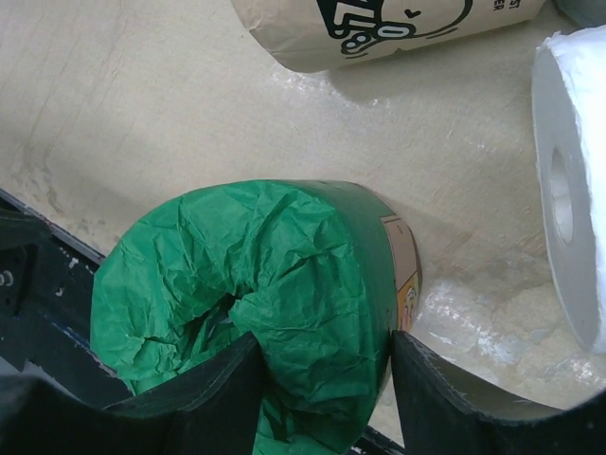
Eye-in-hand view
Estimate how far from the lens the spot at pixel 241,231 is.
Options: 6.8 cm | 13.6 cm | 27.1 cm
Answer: 13.6 cm
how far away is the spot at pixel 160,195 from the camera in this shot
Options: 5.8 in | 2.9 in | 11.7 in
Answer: 11.7 in
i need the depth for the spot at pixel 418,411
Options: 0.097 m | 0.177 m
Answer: 0.097 m
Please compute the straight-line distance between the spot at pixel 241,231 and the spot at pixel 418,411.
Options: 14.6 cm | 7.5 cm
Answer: 7.5 cm
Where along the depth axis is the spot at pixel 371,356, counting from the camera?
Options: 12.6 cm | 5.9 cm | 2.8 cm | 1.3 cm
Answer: 12.6 cm
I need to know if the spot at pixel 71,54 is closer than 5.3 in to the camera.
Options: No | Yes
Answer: No
